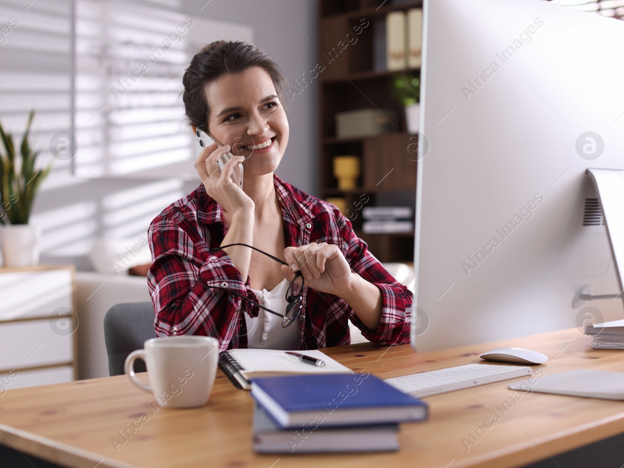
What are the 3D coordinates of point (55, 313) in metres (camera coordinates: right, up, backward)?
(-1.28, -0.40, -3.21)

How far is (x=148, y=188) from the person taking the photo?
4061mm

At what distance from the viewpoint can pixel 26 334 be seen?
313cm

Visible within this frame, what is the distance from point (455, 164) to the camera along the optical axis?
0.79 m

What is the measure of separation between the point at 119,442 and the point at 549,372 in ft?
2.22

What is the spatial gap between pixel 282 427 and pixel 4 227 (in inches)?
120

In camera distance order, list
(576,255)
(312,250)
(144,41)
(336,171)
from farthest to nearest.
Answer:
(336,171) > (144,41) > (312,250) > (576,255)

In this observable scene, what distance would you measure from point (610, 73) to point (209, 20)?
373cm

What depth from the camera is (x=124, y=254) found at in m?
3.61

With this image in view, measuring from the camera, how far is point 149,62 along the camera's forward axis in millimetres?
4018

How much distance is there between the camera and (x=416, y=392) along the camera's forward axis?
87cm

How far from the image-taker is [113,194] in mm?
3913

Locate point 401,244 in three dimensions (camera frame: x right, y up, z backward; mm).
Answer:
(629, -77, -4439)

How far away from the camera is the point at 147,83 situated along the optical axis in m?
4.02

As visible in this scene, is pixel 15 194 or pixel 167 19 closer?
pixel 15 194

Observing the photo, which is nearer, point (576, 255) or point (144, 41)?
point (576, 255)

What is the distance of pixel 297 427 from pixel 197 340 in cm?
29

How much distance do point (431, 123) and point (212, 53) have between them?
96 cm

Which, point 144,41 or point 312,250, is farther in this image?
point 144,41

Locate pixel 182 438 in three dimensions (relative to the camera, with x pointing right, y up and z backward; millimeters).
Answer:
(-145, -228, -714)

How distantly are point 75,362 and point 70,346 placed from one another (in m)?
0.08

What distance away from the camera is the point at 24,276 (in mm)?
3136

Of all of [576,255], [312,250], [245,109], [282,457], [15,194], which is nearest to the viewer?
[282,457]
